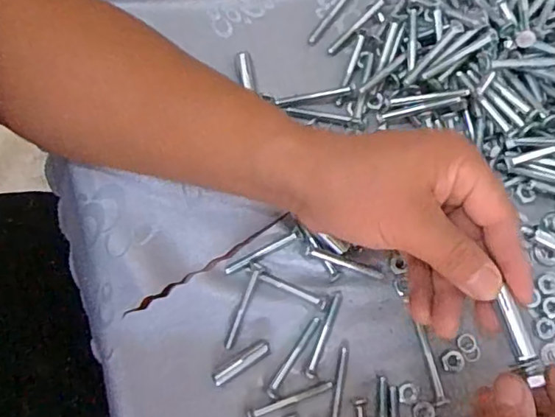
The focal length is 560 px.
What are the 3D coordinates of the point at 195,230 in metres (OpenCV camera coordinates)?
(-0.054, 0.014, 0.368)

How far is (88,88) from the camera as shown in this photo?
31.2 centimetres

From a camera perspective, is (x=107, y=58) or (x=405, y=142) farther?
(x=107, y=58)

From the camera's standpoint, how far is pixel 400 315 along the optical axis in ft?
1.189

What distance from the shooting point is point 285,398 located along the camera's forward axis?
0.348 m

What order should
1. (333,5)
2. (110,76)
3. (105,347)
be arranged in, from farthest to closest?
(333,5), (105,347), (110,76)

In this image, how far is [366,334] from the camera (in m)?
0.360

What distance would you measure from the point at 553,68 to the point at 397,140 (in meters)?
0.157

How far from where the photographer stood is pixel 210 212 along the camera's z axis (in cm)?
37.0

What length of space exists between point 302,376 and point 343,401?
0.095 feet

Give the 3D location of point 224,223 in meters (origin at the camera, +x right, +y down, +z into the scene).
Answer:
(-0.035, 0.010, 0.369)

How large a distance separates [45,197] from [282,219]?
33.1 cm

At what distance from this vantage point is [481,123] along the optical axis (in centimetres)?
37.6

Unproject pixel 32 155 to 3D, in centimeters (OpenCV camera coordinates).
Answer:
(-51.4, -11.0, 117.3)

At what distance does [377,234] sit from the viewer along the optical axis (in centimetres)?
28.9

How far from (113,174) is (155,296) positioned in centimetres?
8.7

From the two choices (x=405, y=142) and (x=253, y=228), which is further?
(x=253, y=228)

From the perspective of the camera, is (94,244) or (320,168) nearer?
(320,168)

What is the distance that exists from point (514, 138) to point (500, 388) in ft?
0.554

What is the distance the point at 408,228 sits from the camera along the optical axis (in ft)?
0.915

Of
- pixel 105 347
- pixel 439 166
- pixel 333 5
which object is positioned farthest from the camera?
pixel 333 5

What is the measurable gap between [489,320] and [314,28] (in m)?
0.230

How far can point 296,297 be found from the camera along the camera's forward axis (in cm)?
36.1
